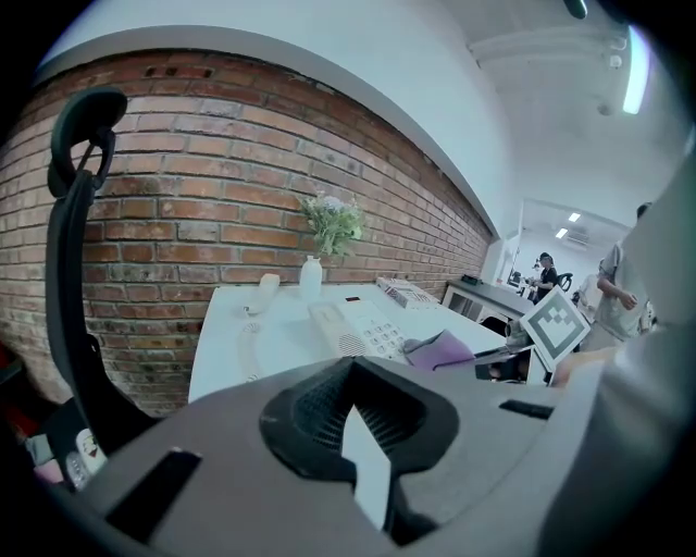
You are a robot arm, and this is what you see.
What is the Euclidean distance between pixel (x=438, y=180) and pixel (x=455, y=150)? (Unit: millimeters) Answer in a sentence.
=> The direct distance between pixel (x=438, y=180) and pixel (x=455, y=150) works out to 216 mm.
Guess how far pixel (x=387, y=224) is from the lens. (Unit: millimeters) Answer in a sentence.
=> The estimated depth of pixel (x=387, y=224) from the camera is 712 mm.
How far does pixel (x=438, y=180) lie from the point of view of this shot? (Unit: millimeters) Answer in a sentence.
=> Measured from the camera, pixel (x=438, y=180) is 825 mm away.
